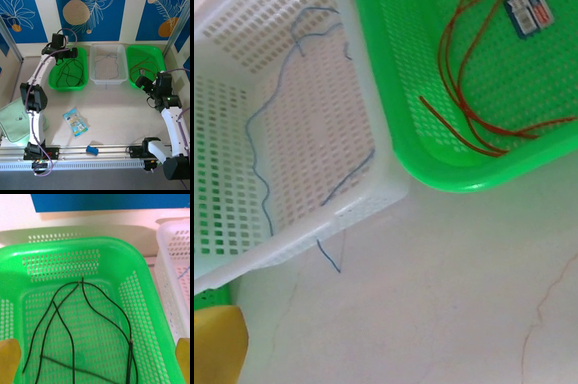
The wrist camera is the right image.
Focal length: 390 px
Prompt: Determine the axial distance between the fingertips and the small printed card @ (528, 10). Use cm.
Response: 33.4

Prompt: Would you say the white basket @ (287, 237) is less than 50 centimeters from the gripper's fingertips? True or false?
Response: True.

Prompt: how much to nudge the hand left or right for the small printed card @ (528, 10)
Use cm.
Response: right: 8.5

